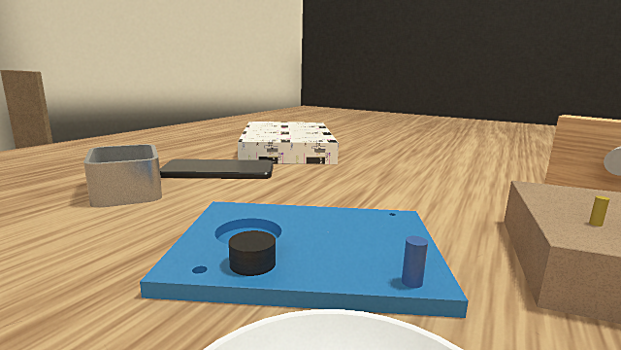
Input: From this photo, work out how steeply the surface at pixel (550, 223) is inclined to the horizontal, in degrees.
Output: 0°
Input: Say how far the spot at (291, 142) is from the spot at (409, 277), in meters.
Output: 0.334m
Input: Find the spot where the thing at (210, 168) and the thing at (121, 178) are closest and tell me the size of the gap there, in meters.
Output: 0.008m
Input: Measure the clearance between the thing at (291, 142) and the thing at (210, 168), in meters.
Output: 0.005m
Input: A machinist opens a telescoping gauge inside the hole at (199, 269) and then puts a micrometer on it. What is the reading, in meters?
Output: 0.009m
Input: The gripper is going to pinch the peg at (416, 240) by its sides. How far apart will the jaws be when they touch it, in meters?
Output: 0.013m
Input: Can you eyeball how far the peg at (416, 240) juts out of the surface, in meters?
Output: 0.027m
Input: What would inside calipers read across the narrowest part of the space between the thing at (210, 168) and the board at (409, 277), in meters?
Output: 0.109m
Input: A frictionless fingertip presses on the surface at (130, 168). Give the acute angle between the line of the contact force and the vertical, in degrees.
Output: 90°
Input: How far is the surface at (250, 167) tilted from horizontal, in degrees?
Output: 0°
